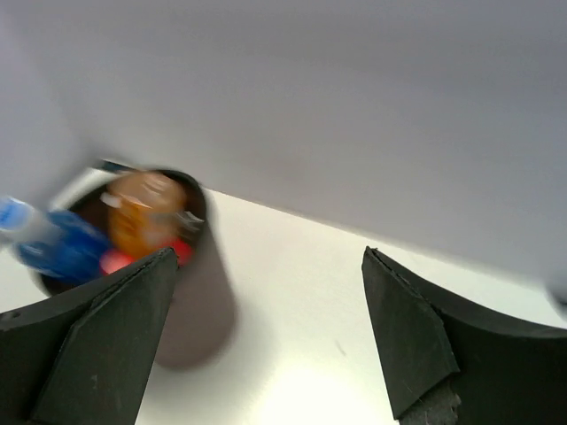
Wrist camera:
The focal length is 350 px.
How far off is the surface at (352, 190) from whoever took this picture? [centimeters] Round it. 59 cm
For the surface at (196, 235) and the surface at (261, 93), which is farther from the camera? The surface at (261, 93)
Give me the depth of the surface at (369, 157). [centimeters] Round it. 52 cm
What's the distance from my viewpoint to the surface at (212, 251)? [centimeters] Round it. 40 cm
